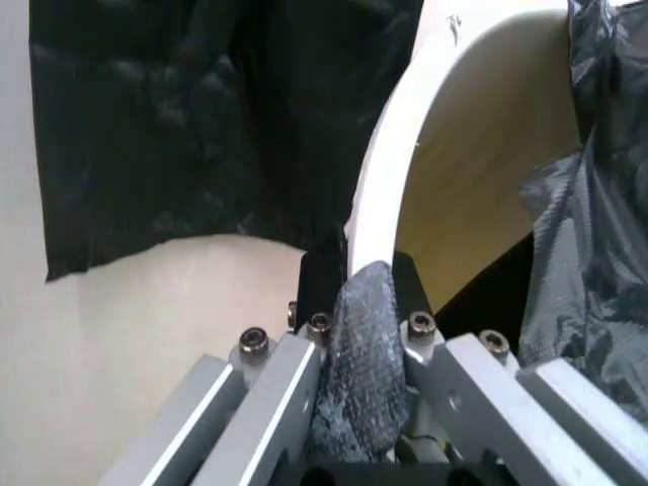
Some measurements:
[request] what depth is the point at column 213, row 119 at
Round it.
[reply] 30 cm
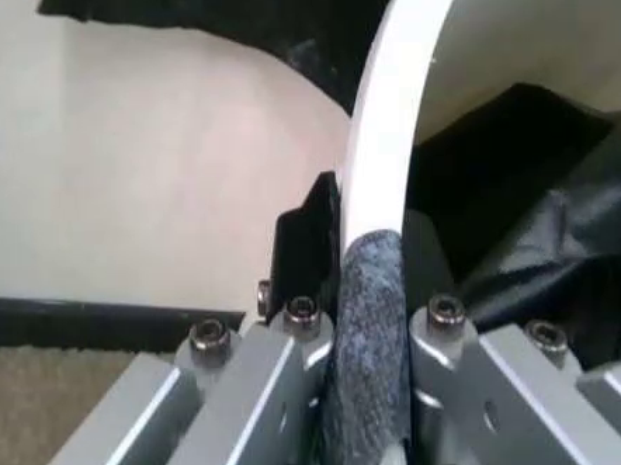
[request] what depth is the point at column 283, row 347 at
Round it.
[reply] 8 cm
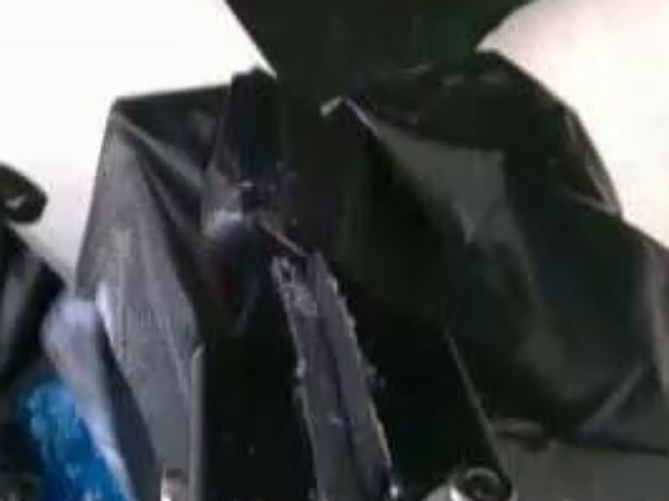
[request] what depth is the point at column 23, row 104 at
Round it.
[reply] 61 cm
